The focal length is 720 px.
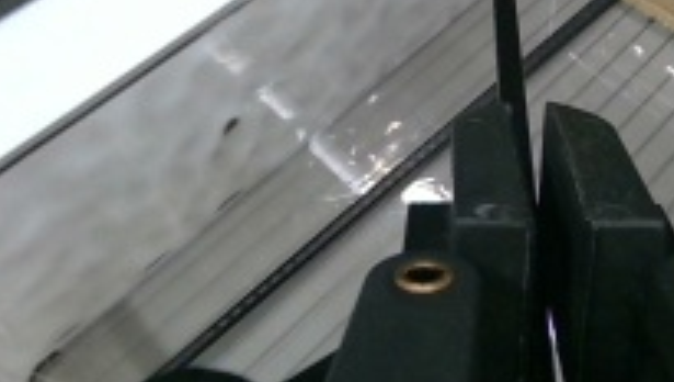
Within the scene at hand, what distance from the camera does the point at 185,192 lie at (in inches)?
9.18

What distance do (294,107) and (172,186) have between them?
0.152ft

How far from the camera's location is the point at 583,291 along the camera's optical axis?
0.073 meters

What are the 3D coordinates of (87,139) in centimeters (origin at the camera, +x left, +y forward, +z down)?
(6.3, 19.4, -1.4)

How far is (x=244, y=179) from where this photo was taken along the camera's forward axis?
0.249 metres

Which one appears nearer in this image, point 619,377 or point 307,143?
point 619,377

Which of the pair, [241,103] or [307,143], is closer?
[241,103]

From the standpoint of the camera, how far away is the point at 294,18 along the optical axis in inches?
8.46

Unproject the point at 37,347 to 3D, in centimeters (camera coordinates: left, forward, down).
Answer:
(8.6, 23.1, 4.5)

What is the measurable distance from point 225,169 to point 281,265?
0.117 ft

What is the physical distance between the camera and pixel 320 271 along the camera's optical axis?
234 mm

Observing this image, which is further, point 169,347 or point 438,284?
point 169,347

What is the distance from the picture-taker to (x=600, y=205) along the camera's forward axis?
0.073 metres

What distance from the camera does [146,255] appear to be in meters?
0.240

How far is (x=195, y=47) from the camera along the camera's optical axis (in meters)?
0.197

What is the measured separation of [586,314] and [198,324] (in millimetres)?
176

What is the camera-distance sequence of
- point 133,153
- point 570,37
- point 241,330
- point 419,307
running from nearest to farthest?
point 419,307 < point 133,153 < point 241,330 < point 570,37

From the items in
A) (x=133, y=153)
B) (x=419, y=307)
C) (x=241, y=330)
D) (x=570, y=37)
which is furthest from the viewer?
(x=570, y=37)

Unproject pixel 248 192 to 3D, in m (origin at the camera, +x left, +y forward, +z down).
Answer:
(0.029, 0.253, 0.000)

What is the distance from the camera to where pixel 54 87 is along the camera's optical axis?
0.971ft

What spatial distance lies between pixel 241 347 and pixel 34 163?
0.266ft

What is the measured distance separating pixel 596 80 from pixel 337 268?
113 mm
